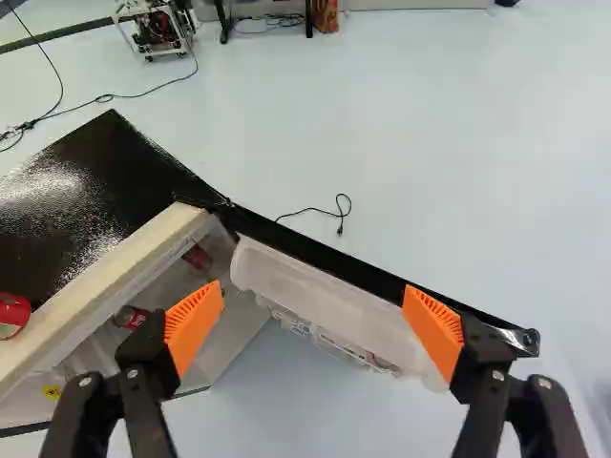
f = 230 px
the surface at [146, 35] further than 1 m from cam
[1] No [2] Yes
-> 2
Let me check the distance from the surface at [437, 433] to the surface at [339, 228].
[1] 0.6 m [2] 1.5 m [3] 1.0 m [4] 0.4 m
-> 3
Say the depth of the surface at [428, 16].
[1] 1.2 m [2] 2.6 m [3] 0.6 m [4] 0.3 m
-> 2
